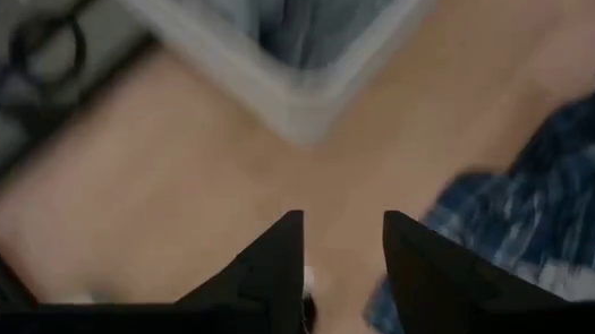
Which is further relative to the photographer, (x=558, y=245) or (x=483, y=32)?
(x=483, y=32)

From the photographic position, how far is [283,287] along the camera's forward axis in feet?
0.249

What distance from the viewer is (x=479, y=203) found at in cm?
37.9

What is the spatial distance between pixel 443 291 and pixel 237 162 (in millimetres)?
367

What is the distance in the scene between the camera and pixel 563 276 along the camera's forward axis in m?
0.316

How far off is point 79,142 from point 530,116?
52.7cm

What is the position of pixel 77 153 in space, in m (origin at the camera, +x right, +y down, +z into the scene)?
(-0.256, -0.016, 0.436)

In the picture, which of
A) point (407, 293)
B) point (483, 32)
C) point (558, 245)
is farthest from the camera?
point (483, 32)

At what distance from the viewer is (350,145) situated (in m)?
0.417

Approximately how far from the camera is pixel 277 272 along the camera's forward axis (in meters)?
0.069

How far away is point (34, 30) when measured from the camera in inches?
18.65

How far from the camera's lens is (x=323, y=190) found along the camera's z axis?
0.406 metres

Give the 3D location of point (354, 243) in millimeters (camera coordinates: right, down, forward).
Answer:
(61, 82, 390)

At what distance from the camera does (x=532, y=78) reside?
420 millimetres

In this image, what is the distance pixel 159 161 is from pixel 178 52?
0.458ft

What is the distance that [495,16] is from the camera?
0.444 metres

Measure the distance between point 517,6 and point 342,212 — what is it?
13.47 inches

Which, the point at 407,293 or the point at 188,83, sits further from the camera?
the point at 188,83

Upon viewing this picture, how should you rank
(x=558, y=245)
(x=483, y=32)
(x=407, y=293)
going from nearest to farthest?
(x=407, y=293)
(x=558, y=245)
(x=483, y=32)

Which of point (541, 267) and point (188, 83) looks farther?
point (188, 83)

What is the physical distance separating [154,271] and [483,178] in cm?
36.5

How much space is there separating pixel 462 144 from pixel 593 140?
0.124 m

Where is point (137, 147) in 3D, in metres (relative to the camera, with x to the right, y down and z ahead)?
(-0.185, -0.023, 0.433)
